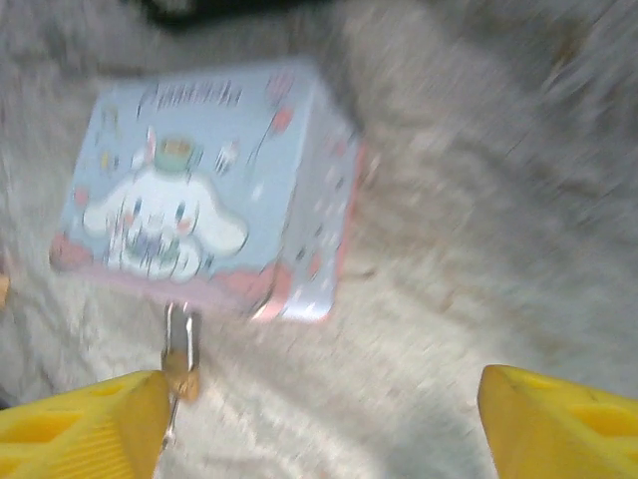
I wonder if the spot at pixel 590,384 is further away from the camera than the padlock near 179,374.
No.
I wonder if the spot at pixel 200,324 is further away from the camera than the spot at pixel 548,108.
Yes.
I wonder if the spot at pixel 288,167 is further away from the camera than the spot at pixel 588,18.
No.
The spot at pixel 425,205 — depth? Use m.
About 0.226 m.
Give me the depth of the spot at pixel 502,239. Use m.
About 0.203 m.
